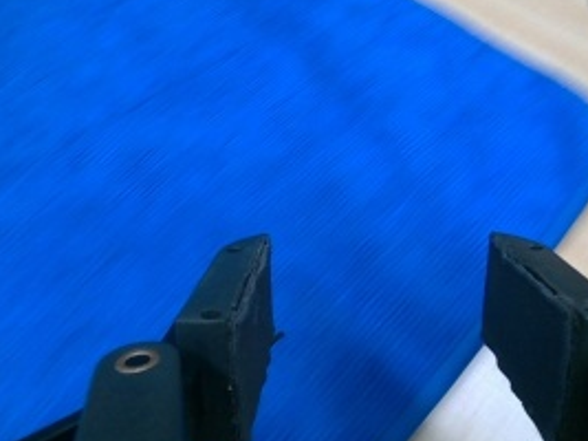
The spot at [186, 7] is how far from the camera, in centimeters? about 22.4 centimeters
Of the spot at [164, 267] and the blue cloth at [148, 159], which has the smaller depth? the spot at [164, 267]
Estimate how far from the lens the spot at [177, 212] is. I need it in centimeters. about 16.4 centimeters
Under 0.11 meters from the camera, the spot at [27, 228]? no
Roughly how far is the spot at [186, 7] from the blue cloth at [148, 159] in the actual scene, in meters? about 0.088 meters
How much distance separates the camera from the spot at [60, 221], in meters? about 0.164 meters
